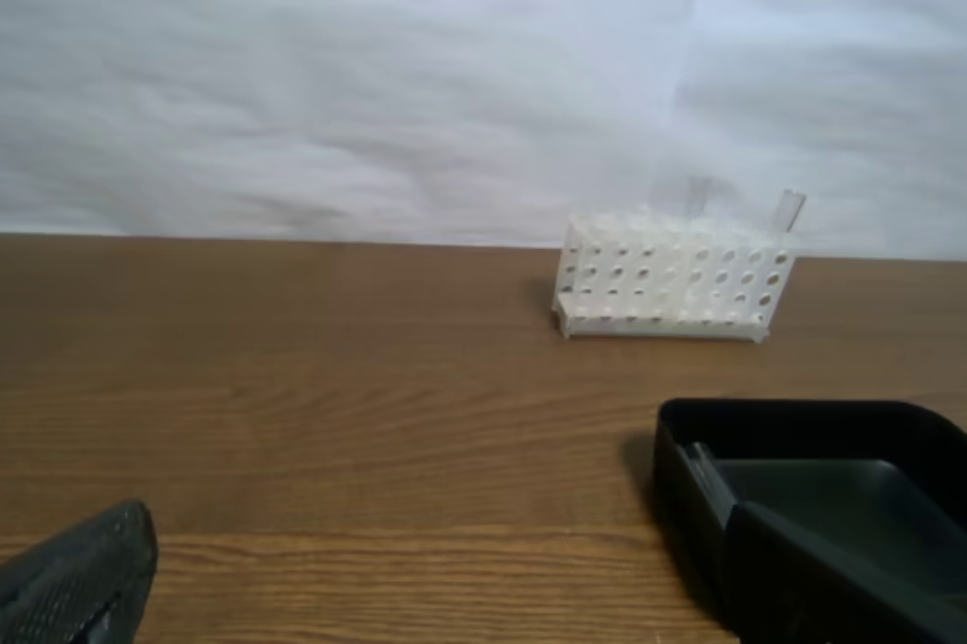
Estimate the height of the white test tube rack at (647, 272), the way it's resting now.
It stands 9.1 cm high.
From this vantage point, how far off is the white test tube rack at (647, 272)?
Approximately 46.7 cm.
